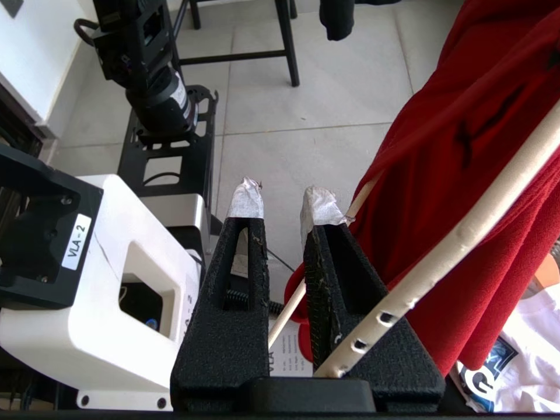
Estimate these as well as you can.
What is the true 3D distance from pixel column 3, row 26 to pixel column 282, row 230? I need it in meters. Number only. 1.025
What is the true 3D distance from pixel column 277, row 196 to pixel column 301, row 92? I need it in meters. Number only. 0.407
What is the true 3D distance from pixel column 55, row 31 to pixel column 308, row 84? I need it in meters. Number only. 0.922
Which is the far one, pixel column 282, row 230 or pixel column 308, row 84? pixel column 308, row 84
